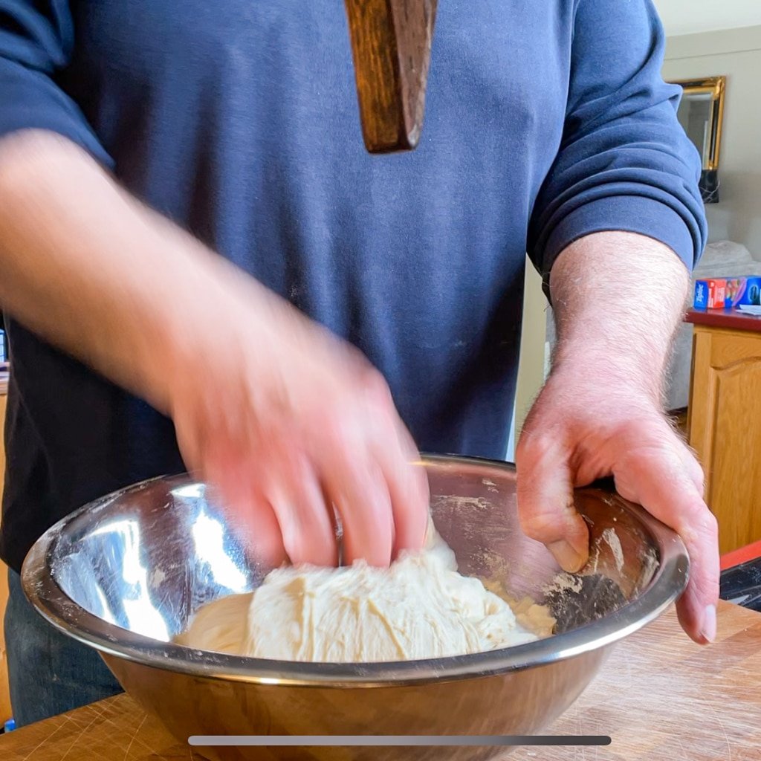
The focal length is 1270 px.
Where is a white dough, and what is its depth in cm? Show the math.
Position in the image: (360, 614)
Opposite edges: (177, 638), (509, 608)
Size in the image = √((509 - 177)² + (638 - 608)²) = 333 px
Real size ≈ 22.8 cm
Distance from the camera = focal length · real size / size in the image = 1270 · 22.8 / 333 = 87.0 cm
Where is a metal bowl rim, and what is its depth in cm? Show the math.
Position in the image: (350, 673)
Opposite edges: (49, 619), (669, 605)
Size in the image = √((669 - 49)² + (619 - 605)²) = 620 px
Real size ≈ 32.4 cm
Distance from the camera = focal length · real size / size in the image = 1270 · 32.4 / 620 = 66.4 cm
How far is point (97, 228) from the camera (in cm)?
79.6
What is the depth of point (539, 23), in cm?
107.0
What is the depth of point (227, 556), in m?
0.959
